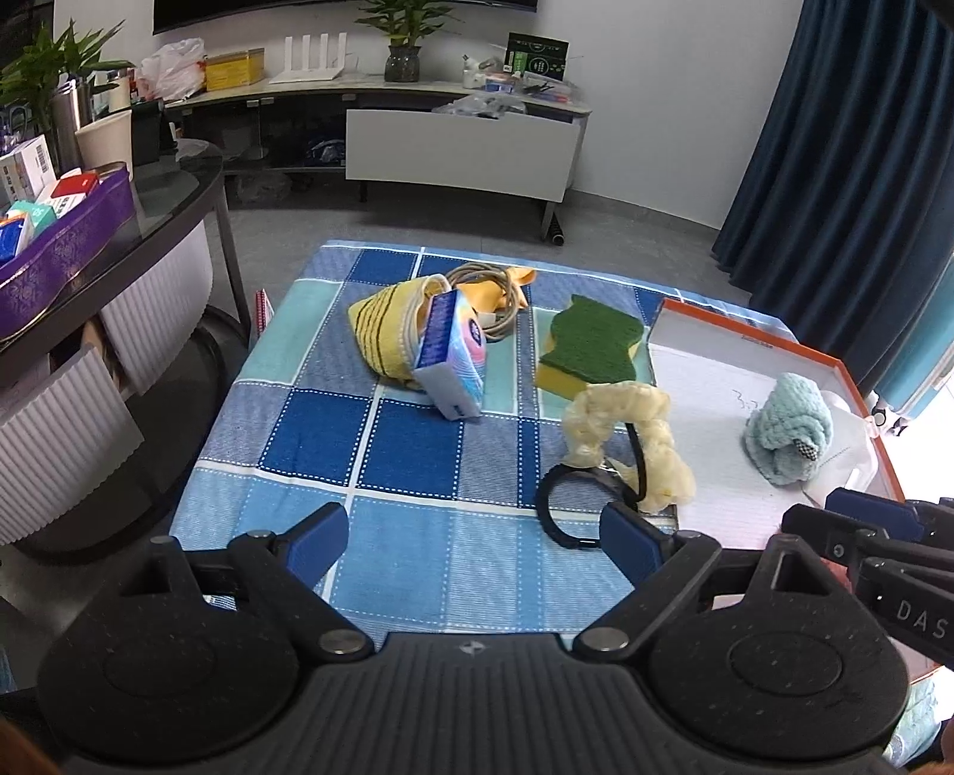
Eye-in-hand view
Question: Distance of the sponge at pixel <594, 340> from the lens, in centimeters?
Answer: 33.0

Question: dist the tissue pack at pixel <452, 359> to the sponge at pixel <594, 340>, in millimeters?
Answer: 129

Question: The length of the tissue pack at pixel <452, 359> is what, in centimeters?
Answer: 8.5

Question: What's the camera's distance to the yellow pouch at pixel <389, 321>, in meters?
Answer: 0.290

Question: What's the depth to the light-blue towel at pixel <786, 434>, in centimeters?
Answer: 25.8

